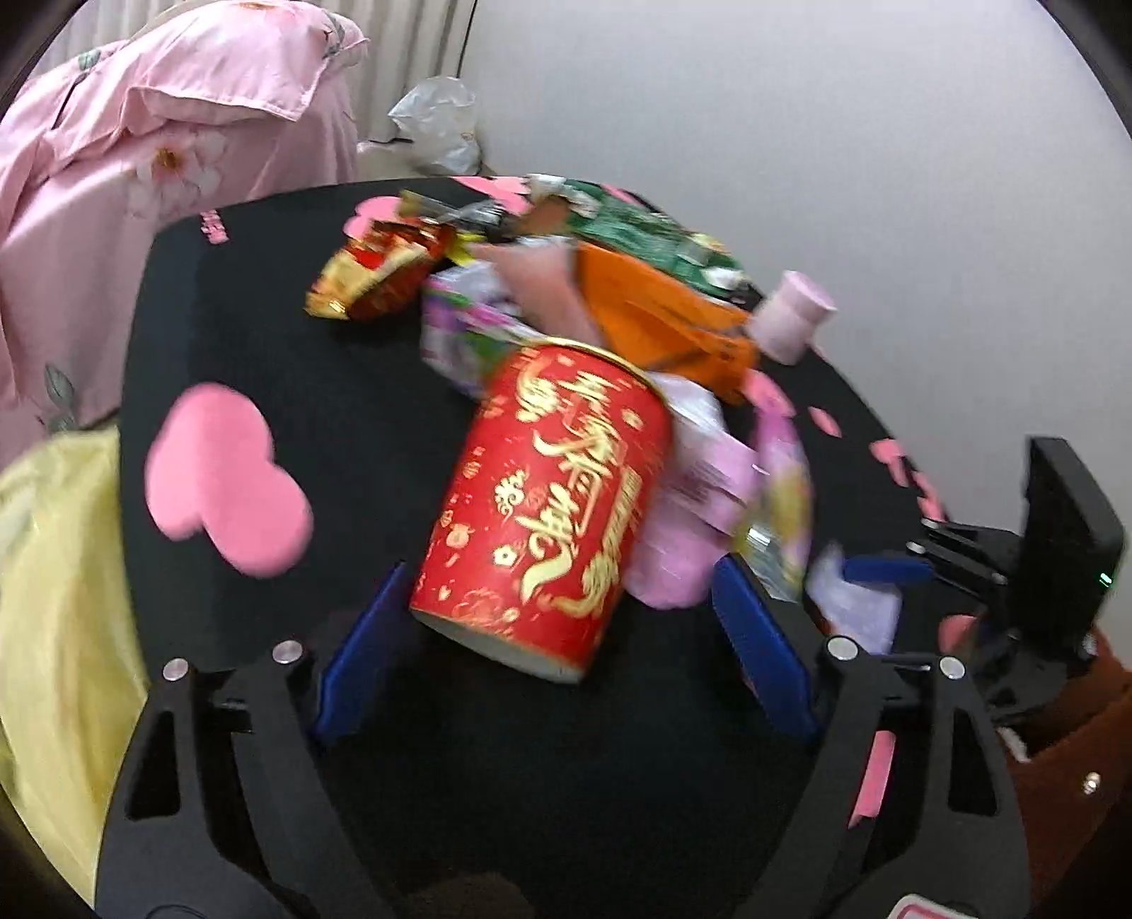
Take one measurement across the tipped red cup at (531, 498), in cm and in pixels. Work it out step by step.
Physical size ≈ 5.0 cm
Opposite edges: (455, 470), (634, 538)
Size in pixels = √((634 − 455)² + (538 − 470)²) = 191 px
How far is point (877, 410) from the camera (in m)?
0.631
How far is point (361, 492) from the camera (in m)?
0.144
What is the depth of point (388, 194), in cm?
28.1
